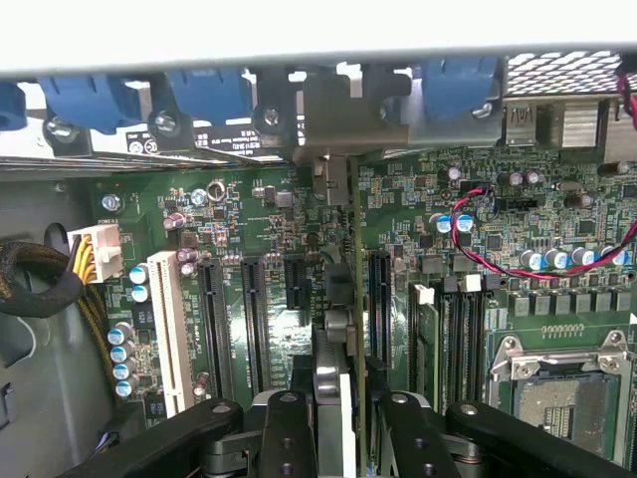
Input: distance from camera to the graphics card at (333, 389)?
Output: ~120mm
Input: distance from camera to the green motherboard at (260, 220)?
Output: ~188mm
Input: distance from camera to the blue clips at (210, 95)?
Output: ~63mm
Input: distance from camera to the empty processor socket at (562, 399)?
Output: ~205mm
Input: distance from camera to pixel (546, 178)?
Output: ~187mm
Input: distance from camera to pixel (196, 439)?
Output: ~86mm
